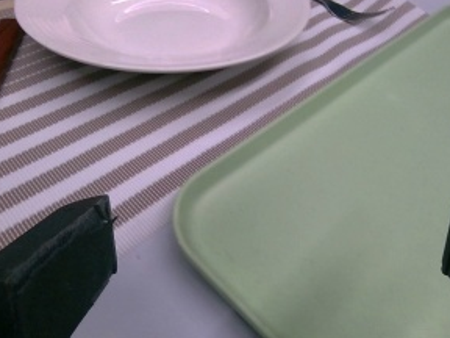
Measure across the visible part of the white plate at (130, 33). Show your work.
Actual size ~ 17.0 cm
Opposite edges: (30, 34), (297, 34)
Apparent size = 297 - 30 = 267 px
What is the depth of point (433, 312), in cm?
15.1
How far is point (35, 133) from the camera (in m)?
0.204
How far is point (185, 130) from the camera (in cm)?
21.4
